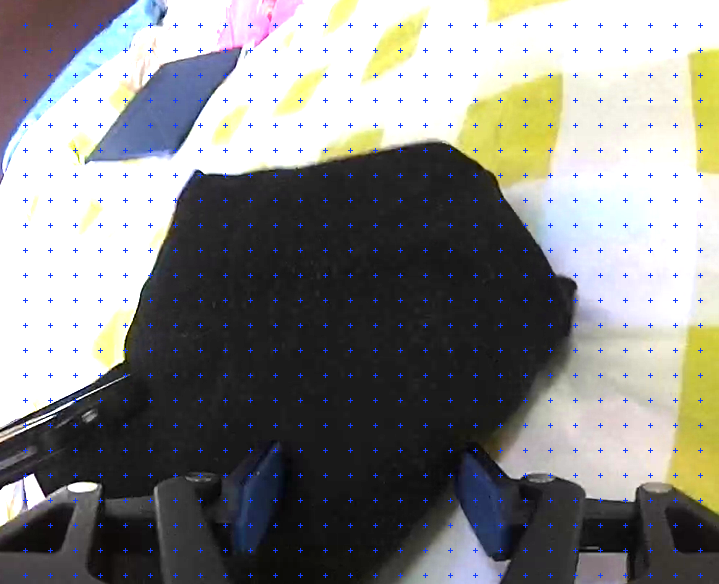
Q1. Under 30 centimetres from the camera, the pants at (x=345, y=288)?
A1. yes

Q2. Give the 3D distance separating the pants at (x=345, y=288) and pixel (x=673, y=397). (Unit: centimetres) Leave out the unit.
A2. 10.0

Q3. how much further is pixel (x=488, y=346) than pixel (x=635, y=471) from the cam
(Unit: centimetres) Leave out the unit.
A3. 2.8

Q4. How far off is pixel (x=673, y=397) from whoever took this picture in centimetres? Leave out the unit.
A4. 12.4

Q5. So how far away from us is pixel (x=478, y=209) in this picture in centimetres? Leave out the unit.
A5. 16.6

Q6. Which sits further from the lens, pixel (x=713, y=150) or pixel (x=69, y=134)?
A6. pixel (x=69, y=134)

